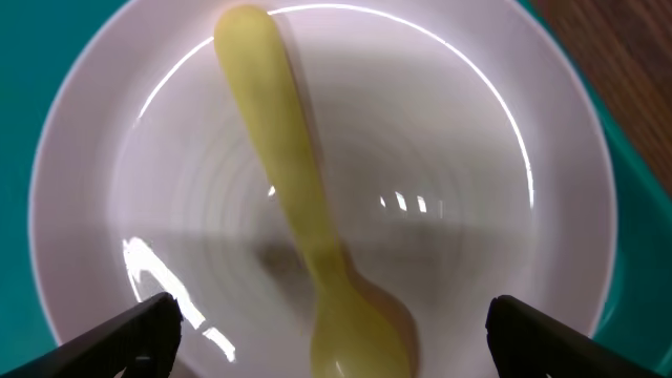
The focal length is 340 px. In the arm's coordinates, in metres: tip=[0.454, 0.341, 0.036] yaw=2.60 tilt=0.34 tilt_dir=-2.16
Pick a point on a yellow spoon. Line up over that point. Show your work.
Yellow spoon: pixel (299, 205)
Where the gripper would land: (331, 272)
Error right in the picture ≈ -0.012 m
Error up in the picture ≈ 0.024 m
Picture right, in the arm's axes = (cos(yaw), sin(yaw)) = (cos(2.60), sin(2.60)) = (-0.857, 0.516)
Picture up, in the arm's axes = (-sin(yaw), cos(yaw)) = (-0.516, -0.857)
Move = error right * picture right + error up * picture up = -0.012 * (-0.857, 0.516) + 0.024 * (-0.516, -0.857) = (-0.002, -0.027) m
Goal = tip + move = (0.454, 0.341) + (-0.002, -0.027) = (0.452, 0.314) m
Distance to move = sqrt((-0.002)^2 + (-0.027)^2) = 0.027 m
Lined up already (within 0.02 m)? 0.027 >= 0.02, so no
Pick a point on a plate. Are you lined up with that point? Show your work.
Plate: pixel (473, 158)
Where the gripper would land: (331, 272)
Error right in the picture ≈ 0.051 m
Error up in the picture ≈ 0.043 m
Picture right, in the arm's axes = (cos(yaw), sin(yaw)) = (cos(2.60), sin(2.60)) = (-0.857, 0.516)
Picture up, in the arm's axes = (-sin(yaw), cos(yaw)) = (-0.516, -0.857)
Move = error right * picture right + error up * picture up = 0.051 * (-0.857, 0.516) + 0.043 * (-0.516, -0.857) = (-0.066, -0.011) m
Goal = tip + move = (0.454, 0.341) + (-0.066, -0.011) = (0.388, 0.330) m
Distance to move = sqrt((-0.066)^2 + (-0.011)^2) = 0.067 m
Lined up (within 0.02 m)? 0.067 >= 0.02, so no
